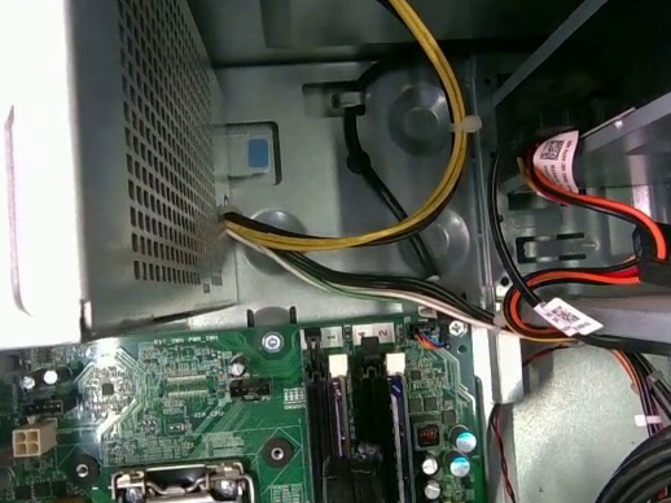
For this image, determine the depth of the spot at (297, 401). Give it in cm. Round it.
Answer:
20 cm
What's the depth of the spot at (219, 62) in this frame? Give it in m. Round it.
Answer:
0.21 m
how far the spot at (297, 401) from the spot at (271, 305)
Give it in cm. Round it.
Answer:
4 cm
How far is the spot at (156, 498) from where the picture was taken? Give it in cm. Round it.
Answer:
19 cm
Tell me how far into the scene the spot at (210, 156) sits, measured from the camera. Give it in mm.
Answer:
167 mm
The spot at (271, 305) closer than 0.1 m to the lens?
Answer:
no
